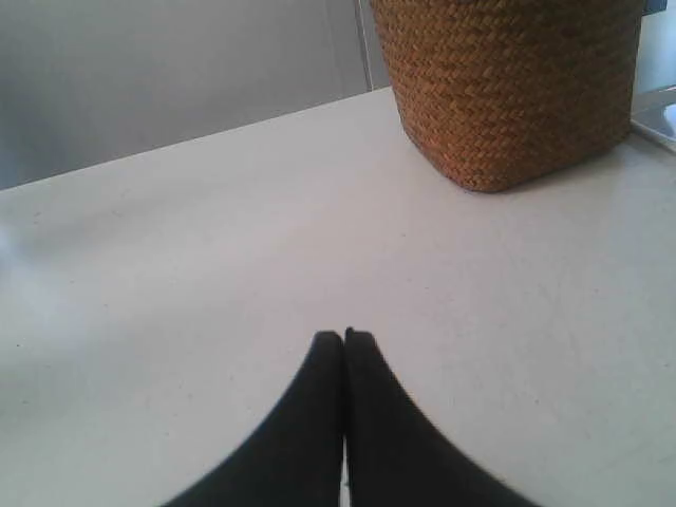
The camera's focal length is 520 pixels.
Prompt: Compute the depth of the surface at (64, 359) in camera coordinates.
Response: 37.0 centimetres

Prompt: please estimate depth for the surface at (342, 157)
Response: 57.2 centimetres

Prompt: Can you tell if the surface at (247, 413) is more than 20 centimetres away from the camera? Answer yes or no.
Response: yes

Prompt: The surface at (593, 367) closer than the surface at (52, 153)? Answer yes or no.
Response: yes

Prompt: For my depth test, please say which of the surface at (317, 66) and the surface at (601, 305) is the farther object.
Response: the surface at (317, 66)

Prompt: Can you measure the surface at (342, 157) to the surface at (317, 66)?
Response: 52.6 centimetres

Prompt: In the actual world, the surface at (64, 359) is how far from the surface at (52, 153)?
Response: 76.1 centimetres

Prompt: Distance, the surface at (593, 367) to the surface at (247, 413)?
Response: 19.3 centimetres

